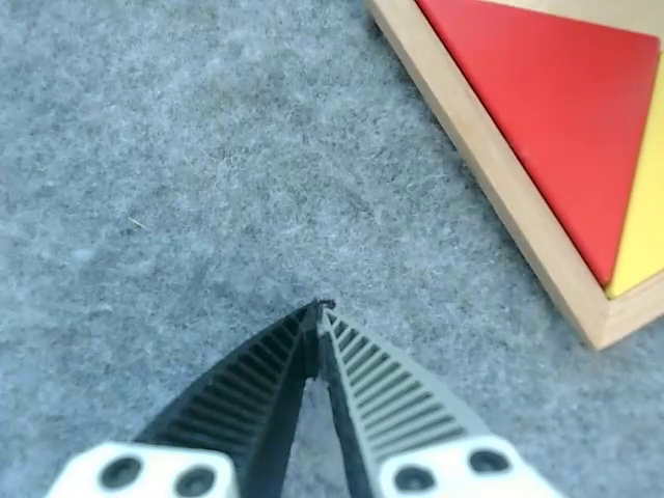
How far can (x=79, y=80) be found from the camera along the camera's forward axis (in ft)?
0.476

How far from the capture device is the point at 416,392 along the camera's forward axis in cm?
9.1

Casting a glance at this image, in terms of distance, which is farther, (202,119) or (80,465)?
(202,119)

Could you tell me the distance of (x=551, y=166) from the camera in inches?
4.82

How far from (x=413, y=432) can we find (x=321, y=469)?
54 millimetres

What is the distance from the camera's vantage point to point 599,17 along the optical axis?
126 millimetres

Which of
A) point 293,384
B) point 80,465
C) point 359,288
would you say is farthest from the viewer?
point 359,288

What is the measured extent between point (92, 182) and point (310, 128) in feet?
0.221

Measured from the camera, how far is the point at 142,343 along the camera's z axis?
0.134m

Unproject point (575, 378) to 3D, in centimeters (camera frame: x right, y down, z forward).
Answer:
(6.5, 3.4, 12.4)

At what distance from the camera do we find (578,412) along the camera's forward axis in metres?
0.124

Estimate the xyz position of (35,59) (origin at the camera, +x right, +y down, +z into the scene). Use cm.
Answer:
(-9.3, -6.0, 14.7)

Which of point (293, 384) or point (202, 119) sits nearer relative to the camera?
point (293, 384)

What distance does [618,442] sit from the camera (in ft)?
0.400

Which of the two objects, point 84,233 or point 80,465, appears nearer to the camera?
point 80,465

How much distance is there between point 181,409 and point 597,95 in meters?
0.126

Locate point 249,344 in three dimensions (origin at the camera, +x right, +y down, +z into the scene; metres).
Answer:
(-0.019, 0.022, 0.109)

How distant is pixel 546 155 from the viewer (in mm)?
123

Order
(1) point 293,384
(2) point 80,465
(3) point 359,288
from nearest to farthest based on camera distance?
(2) point 80,465, (1) point 293,384, (3) point 359,288

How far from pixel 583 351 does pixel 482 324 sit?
0.088ft

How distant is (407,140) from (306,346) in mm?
65

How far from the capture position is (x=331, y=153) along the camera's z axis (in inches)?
5.37

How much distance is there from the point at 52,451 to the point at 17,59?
0.120 meters
